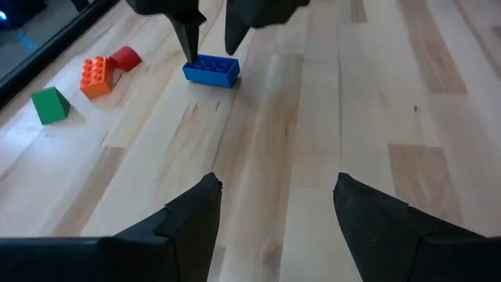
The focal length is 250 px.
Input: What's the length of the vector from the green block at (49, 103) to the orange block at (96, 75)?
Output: Around 6.5 cm
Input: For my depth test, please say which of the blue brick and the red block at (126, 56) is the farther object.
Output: The red block
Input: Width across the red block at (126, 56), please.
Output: Around 3.5 cm
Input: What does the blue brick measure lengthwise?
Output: Around 7.0 cm
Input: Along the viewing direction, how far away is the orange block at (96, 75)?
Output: Around 32.9 cm
